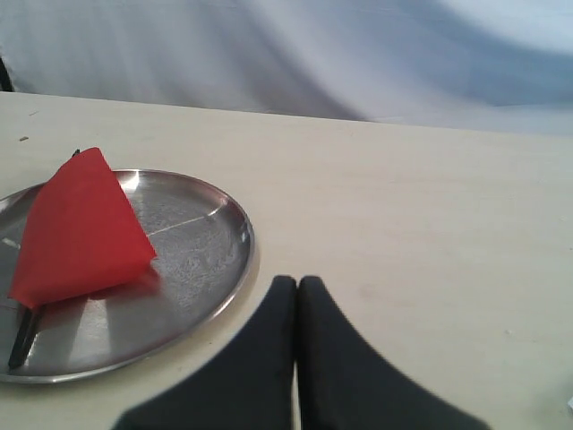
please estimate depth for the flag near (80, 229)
0.375 m
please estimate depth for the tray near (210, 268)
0.391 m
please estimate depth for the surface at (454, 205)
0.503 m
